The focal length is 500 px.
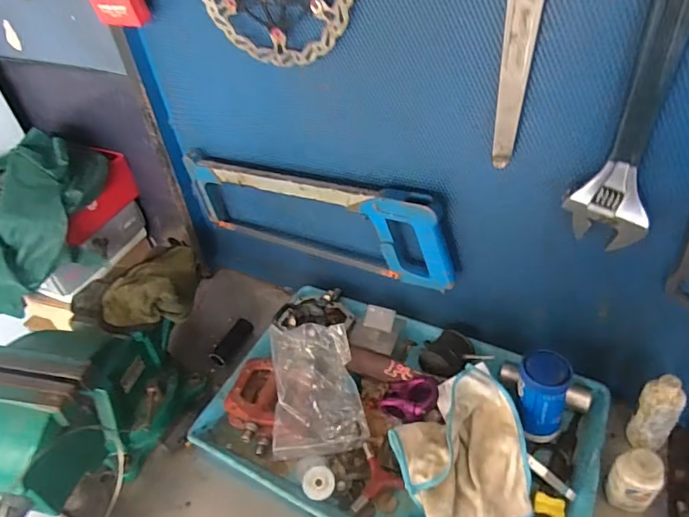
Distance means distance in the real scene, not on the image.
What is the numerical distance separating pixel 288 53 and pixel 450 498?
0.499 meters

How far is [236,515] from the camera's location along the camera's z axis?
581 millimetres

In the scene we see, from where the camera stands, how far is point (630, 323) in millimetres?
555

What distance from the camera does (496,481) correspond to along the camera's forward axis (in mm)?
535

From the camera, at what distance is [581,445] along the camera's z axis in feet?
1.954

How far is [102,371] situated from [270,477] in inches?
9.16

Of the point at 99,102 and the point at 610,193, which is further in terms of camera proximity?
the point at 99,102

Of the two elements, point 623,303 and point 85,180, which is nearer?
point 623,303

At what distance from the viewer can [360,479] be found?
599mm

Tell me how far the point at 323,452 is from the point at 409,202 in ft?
1.064

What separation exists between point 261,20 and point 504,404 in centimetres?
49.9

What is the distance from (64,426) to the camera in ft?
1.645

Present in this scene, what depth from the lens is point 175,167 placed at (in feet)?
2.428

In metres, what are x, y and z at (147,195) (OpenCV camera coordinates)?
(-0.376, -0.120, 0.946)

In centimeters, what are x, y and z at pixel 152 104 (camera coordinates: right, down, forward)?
(-26.4, -21.2, 68.0)

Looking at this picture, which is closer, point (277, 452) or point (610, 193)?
point (610, 193)

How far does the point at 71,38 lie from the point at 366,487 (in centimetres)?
76.1

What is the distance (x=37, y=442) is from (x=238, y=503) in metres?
0.232

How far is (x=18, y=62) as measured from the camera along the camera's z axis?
0.845 meters

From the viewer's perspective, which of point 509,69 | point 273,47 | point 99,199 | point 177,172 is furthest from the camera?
point 99,199

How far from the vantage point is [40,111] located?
2.961 feet

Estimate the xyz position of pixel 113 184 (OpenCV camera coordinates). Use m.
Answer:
(-0.405, -0.129, 0.868)

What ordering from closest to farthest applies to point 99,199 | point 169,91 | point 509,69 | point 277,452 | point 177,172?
1. point 509,69
2. point 277,452
3. point 169,91
4. point 177,172
5. point 99,199
